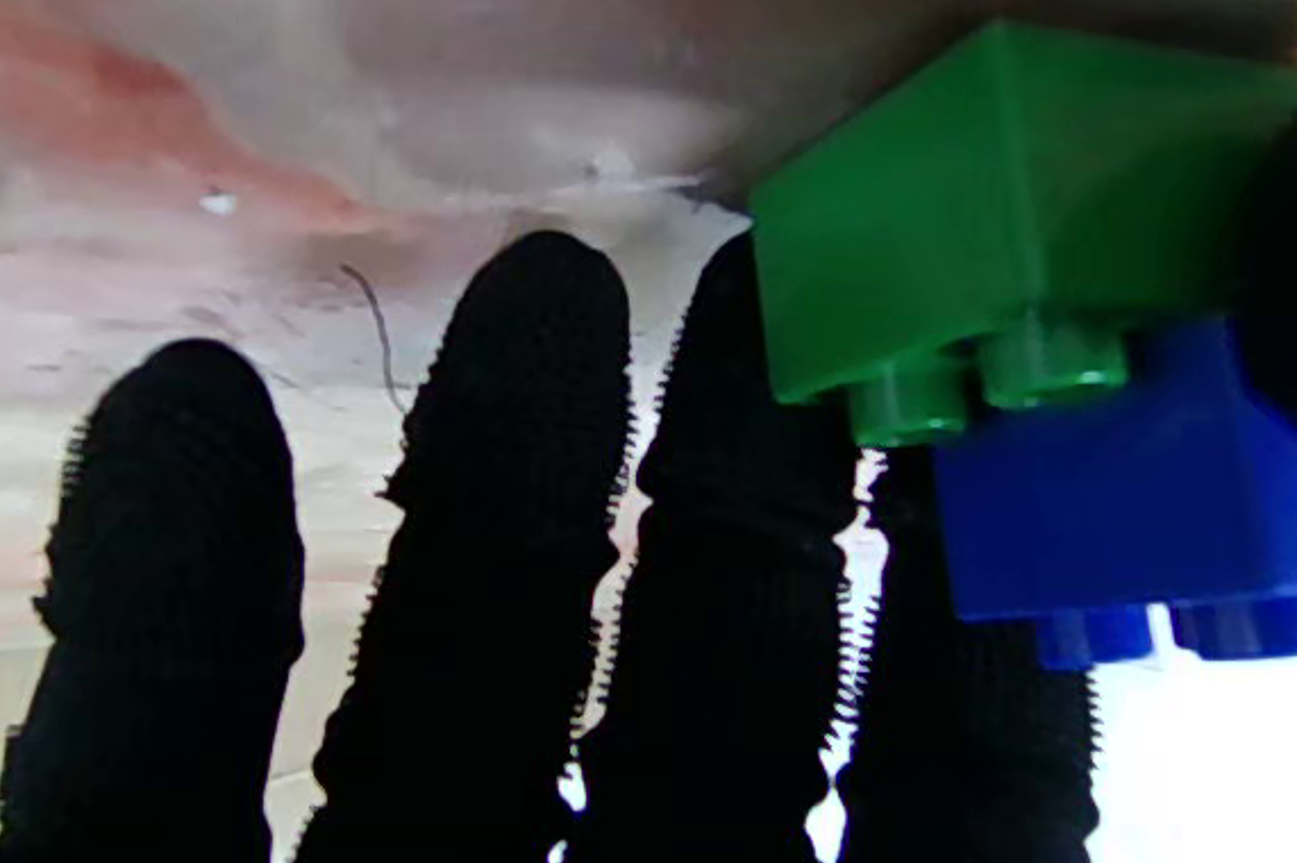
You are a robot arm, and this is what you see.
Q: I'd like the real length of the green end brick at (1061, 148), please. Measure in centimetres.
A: Approximately 4.1 centimetres
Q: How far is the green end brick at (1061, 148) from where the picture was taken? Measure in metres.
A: Approximately 0.078 metres
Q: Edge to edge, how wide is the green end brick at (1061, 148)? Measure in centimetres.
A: Approximately 2.2 centimetres
